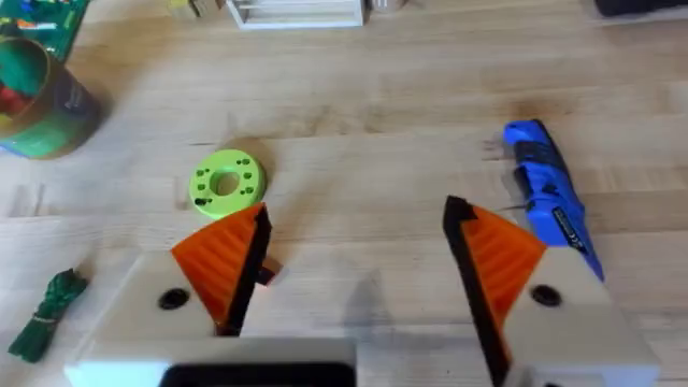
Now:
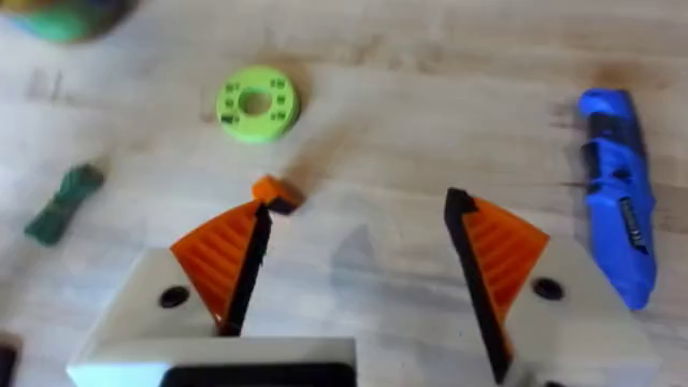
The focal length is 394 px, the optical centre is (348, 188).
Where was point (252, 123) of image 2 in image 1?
[223, 201]
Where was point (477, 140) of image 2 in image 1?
[426, 182]
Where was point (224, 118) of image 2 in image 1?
[197, 202]
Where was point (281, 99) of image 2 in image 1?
[247, 175]
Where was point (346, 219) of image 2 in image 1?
[323, 274]
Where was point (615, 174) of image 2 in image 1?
[544, 189]
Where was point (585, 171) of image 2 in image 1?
[521, 193]
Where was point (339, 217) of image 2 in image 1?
[315, 273]
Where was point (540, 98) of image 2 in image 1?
[471, 138]
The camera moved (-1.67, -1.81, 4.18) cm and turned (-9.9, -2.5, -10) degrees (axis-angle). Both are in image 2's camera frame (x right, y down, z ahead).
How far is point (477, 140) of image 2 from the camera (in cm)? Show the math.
Match in image 1: (426, 182)
Lens distortion: small
Without the rotation = (426, 182) rotated by (9.9, 2.5, 10) degrees = (451, 129)
Disparity in x = 451 - 477 = -26 px
Pixels from centre = 451 - 348 = 103 px
Depth = (focal length * move right - pixels from centre * move ahead) / disparity = (394 * (-1.67) - 103 * 4.18) / (-26) = (-657.98 - 430.54) / (-26) = -1088.52 / (-26) = 41.9 cm
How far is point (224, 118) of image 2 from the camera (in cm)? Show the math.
Match in image 1: (197, 202)
Lens distortion: small
Without the rotation = (197, 202) rotated by (9.9, 2.5, 10) degrees = (220, 109)
Disparity in y = 109 - 118 = -9 px, too small to triangulate
Depth by eye ~ 43.0 cm
